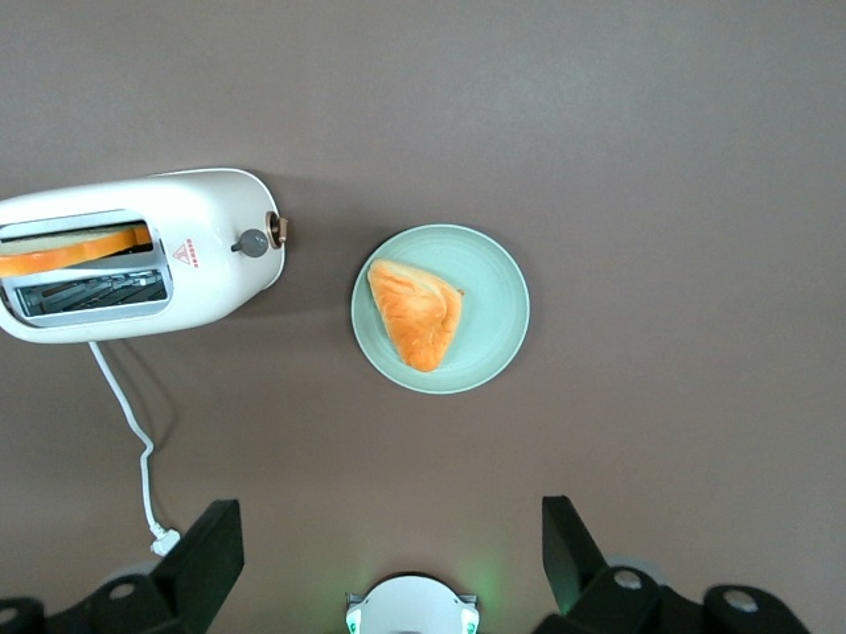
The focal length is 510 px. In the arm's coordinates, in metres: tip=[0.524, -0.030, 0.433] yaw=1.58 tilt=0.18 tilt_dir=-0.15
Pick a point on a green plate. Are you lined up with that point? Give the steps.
Green plate: pixel (459, 254)
Spot straight below the gripper: (432, 248)
Error right in the image ≈ 0.029 m
Error up in the image ≈ -0.007 m
Image right, in the arm's axes = (cos(yaw), sin(yaw)) = (cos(1.58), sin(1.58)) = (-0.009, 1.000)
Image up, in the arm's axes = (-sin(yaw), cos(yaw)) = (-1.000, -0.009)
Move = error right * image right + error up * image up = 0.029 * (-0.009, 1.000) + (-0.007) * (-1.000, -0.009) = (0.007, 0.029) m
New position = tip + move = (0.524, -0.030) + (0.007, 0.029) = (0.531, -0.001) m
Length of the move = sqrt(0.007^2 + 0.029^2) = 0.030 m
Lined up (within 0.02 m)? 0.030 >= 0.02, so no
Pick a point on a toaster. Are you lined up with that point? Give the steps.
Toaster: pixel (213, 251)
Spot straight below the gripper: (432, 248)
Error right in the image ≈ -0.175 m
Error up in the image ≈ 0.028 m
Image right, in the arm's axes = (cos(yaw), sin(yaw)) = (cos(1.58), sin(1.58)) = (-0.009, 1.000)
Image up, in the arm's axes = (-sin(yaw), cos(yaw)) = (-1.000, -0.009)
Move = error right * image right + error up * image up = -0.175 * (-0.009, 1.000) + 0.028 * (-1.000, -0.009) = (-0.026, -0.175) m
New position = tip + move = (0.524, -0.030) + (-0.026, -0.175) = (0.498, -0.205) m
Length of the move = sqrt((-0.026)^2 + (-0.175)^2) = 0.177 m
Lined up (within 0.02 m)? 0.177 >= 0.02, so no
